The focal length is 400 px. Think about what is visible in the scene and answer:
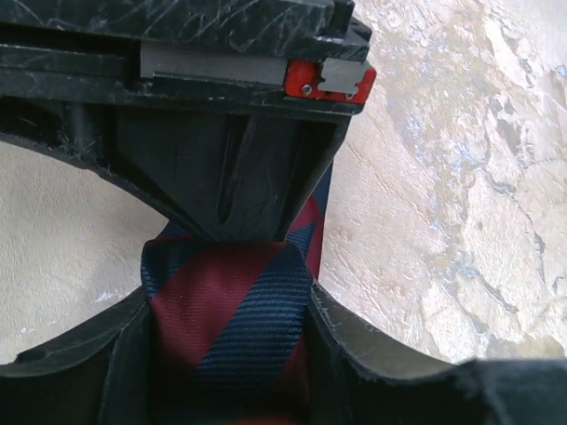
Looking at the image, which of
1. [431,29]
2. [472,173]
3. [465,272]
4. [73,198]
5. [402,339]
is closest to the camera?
[73,198]

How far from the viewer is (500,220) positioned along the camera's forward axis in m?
0.216

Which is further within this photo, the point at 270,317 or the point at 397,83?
the point at 397,83

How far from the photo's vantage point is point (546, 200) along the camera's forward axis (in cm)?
23.1

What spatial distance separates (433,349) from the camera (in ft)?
0.599

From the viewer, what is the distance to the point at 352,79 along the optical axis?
0.274 feet

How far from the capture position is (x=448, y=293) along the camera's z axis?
0.194 m

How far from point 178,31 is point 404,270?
0.507ft

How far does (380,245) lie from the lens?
0.624 feet

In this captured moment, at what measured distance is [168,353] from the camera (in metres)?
0.102

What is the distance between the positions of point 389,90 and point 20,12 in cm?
19.1

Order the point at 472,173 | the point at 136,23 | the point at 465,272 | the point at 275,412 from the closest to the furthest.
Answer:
the point at 136,23 < the point at 275,412 < the point at 465,272 < the point at 472,173

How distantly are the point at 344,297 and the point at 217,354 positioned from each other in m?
0.086

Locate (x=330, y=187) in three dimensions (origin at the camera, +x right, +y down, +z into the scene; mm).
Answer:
(21, -12, 189)

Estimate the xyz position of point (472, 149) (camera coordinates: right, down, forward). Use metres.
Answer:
(0.103, -0.035, 0.226)

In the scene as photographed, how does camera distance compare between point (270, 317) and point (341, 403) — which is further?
point (270, 317)

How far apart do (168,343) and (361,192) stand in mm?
123

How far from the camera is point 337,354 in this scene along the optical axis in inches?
2.97

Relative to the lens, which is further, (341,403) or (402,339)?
(402,339)

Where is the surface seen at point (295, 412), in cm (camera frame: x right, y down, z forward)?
(0.3, 5.5, 11.0)

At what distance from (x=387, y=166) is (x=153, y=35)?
0.517 feet

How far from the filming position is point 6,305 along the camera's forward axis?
0.448 feet

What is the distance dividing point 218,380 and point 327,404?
0.033m
